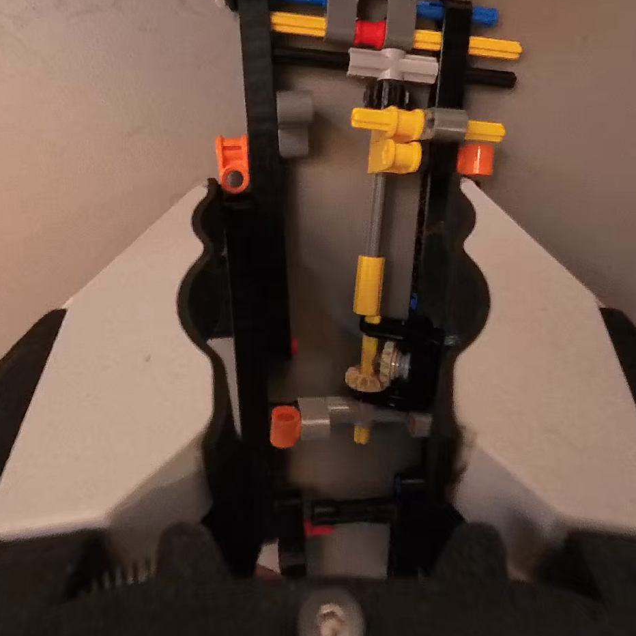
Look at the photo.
**Figure out whether the spot at pixel (401, 269) or the spot at pixel (345, 25) is nearer the camera.
(1) the spot at pixel (401, 269)
(2) the spot at pixel (345, 25)**
2

**what is the distance from camera to the spot at pixel (12, 33) minus the distance to the spot at pixel (21, 542)
(1) 28 mm
(2) 73 mm
(3) 46 mm**
2

**Compute the depth of the spot at pixel (598, 214) in camera coordinates.
(1) 162 mm
(2) 104 mm**
1

**What is the direct line distance between the spot at pixel (345, 25) and the spot at pixel (426, 422)?
(1) 50 mm
(2) 110 mm**
2

**Kindly provide the distance between the spot at pixel (12, 33) and the spot at pixel (598, 214).
(1) 112 mm
(2) 173 mm**
2

**depth of the spot at pixel (426, 422)
(1) 92 mm
(2) 53 mm
(3) 275 mm
(4) 159 mm**
4

**please estimate depth for the spot at pixel (506, 399)
(1) 136 mm
(2) 76 mm**
2

